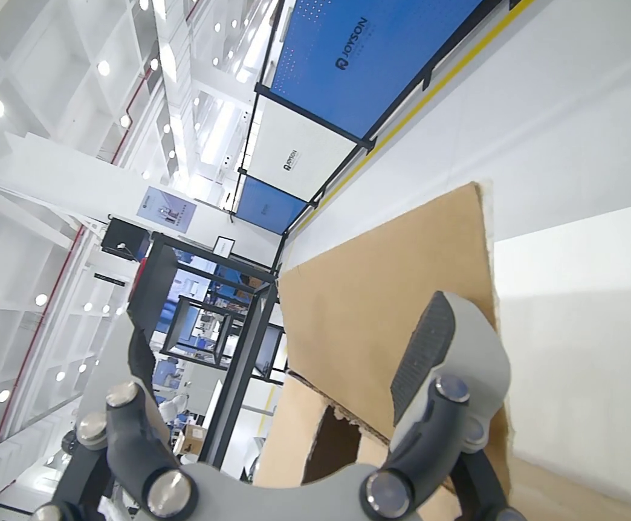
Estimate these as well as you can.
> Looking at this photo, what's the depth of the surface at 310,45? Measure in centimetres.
206.3 centimetres.
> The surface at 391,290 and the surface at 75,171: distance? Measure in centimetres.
416.2 centimetres.
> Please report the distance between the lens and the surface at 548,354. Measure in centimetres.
24.8 centimetres.
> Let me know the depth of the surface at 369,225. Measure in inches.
84.7 inches.
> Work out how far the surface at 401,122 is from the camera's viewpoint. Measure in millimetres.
2334 millimetres.
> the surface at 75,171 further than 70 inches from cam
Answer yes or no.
Yes.
